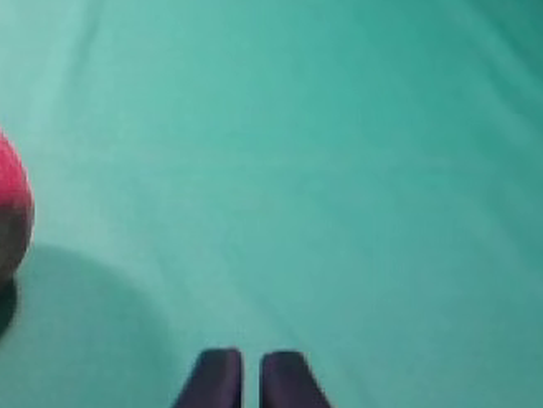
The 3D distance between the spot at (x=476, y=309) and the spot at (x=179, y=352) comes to 12 cm.
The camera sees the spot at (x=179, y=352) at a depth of 31 cm.
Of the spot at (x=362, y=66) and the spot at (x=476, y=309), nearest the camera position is the spot at (x=476, y=309).
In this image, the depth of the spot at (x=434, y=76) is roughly 49 cm.
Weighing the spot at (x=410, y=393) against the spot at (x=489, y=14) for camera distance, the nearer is the spot at (x=410, y=393).
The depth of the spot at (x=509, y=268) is 36 cm.
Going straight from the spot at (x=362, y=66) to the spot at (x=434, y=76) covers 4 cm.
